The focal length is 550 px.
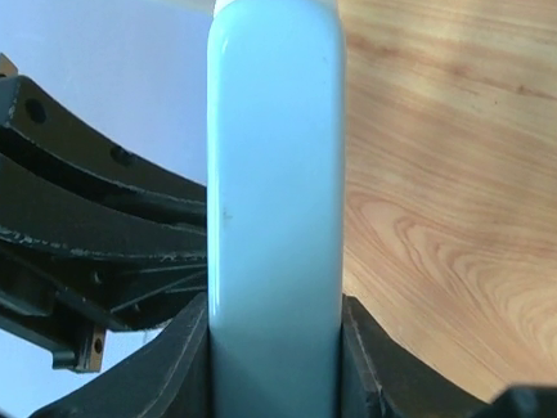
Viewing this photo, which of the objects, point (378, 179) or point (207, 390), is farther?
point (378, 179)

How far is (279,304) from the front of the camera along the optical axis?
112 mm

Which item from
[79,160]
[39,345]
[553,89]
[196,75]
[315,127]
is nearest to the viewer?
[315,127]

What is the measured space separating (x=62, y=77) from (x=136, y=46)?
2.61 inches

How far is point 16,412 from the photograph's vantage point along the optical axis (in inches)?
22.08

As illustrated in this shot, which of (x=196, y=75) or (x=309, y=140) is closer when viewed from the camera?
(x=309, y=140)

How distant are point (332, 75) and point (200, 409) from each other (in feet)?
0.233

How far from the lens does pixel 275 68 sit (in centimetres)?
10.8

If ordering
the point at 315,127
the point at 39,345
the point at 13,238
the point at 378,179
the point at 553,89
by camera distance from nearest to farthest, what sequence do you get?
the point at 315,127
the point at 13,238
the point at 39,345
the point at 553,89
the point at 378,179

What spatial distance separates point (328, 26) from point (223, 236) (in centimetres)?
4.6

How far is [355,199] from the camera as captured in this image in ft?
1.069

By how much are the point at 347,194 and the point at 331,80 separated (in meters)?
0.226

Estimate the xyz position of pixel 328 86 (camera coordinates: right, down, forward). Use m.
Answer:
(0.010, -0.024, 0.109)

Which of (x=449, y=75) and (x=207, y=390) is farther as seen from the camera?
(x=449, y=75)

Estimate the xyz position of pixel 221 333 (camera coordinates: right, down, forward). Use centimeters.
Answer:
(-1.2, 2.6, 11.3)

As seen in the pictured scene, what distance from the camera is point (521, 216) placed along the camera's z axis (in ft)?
0.772

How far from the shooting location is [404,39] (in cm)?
29.9

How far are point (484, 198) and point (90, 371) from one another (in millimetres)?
184

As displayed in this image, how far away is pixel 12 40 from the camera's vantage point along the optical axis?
1.390ft

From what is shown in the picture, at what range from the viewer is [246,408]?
114 millimetres

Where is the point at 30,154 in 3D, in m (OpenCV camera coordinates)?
(-0.074, -0.016, 0.165)

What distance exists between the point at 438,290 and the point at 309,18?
19.5cm

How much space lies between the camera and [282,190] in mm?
111
